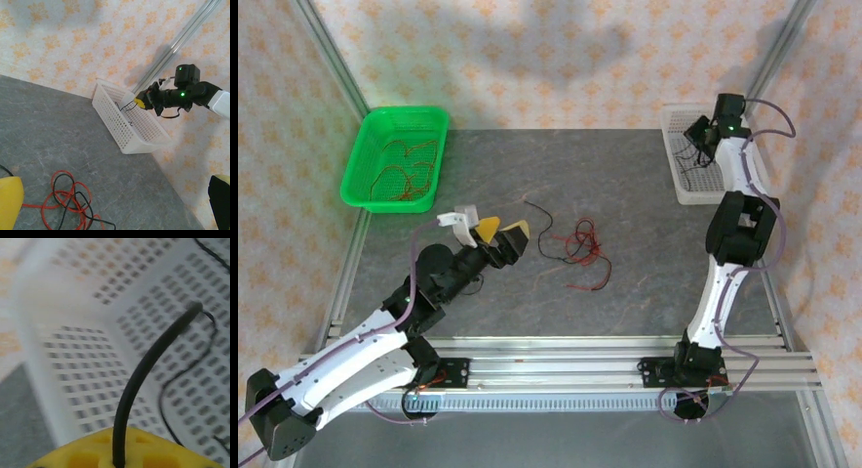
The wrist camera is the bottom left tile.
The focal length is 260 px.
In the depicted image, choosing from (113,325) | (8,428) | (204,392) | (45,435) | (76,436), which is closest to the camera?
(76,436)

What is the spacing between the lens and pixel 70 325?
23.8 centimetres

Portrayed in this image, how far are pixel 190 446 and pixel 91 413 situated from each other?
94mm

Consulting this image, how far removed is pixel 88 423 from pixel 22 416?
190 mm

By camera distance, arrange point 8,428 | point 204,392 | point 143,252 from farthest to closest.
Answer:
1. point 8,428
2. point 143,252
3. point 204,392

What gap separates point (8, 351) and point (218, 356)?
248 millimetres

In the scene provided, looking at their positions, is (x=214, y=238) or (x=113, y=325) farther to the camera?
(x=113, y=325)

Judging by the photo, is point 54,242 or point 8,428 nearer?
point 54,242

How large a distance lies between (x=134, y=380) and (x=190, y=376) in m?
0.18

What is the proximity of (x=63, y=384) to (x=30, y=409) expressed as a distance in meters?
0.17

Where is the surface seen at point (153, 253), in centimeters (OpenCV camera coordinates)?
(3.8, -9.8, 24.9)

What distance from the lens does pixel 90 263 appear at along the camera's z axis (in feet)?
0.76

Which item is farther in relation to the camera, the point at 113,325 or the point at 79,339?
the point at 113,325

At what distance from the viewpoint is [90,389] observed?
20.2cm

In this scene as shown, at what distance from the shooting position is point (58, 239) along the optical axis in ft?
0.68

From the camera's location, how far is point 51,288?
22.8 centimetres

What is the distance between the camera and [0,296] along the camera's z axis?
253 mm

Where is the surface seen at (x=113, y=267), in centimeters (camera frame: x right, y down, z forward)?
(-0.1, -8.3, 24.5)

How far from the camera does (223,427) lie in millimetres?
207

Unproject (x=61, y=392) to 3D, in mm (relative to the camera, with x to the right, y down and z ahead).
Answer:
(-37, 28, 181)

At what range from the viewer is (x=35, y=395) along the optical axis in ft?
1.08

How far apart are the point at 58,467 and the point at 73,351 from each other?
0.515ft

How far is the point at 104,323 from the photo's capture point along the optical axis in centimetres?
27.5
